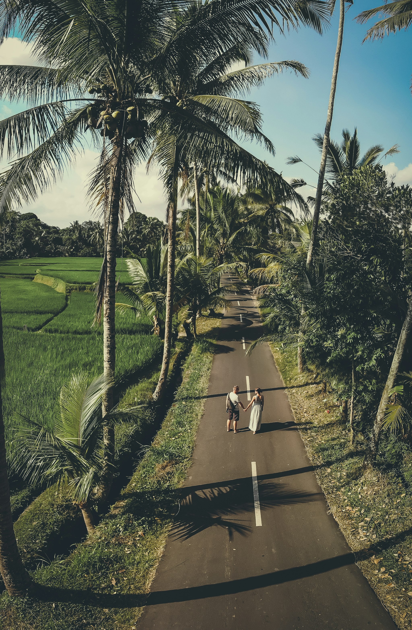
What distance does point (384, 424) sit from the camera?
7707 millimetres

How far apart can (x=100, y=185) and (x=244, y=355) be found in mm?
11734

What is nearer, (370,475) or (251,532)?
(251,532)

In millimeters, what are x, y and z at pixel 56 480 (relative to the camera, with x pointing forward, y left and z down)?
(8680, 3536, 3922)

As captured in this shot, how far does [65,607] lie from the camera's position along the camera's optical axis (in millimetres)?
5453

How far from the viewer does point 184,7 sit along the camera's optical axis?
6250mm

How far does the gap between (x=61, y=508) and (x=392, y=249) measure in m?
8.91

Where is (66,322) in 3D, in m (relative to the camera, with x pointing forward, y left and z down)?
(21.06, 8.02, 0.42)

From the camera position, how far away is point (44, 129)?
6664 millimetres

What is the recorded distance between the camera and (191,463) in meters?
9.15

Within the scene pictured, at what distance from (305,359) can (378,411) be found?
404cm

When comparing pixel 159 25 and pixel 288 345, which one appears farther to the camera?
pixel 288 345

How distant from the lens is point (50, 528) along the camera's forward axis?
23.1 feet

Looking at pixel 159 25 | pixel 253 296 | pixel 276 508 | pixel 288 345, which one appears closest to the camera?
pixel 159 25

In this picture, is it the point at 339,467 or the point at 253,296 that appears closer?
the point at 339,467

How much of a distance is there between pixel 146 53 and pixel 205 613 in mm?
9316

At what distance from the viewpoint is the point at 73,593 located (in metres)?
5.71

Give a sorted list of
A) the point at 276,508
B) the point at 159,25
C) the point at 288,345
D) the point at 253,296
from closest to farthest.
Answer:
1. the point at 159,25
2. the point at 276,508
3. the point at 288,345
4. the point at 253,296

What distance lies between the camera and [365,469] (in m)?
8.47

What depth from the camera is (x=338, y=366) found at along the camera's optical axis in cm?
977

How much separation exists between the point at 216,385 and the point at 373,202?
8.54 meters

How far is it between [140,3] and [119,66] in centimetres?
97

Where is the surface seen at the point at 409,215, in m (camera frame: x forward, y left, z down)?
(7.57, -4.21, -2.07)
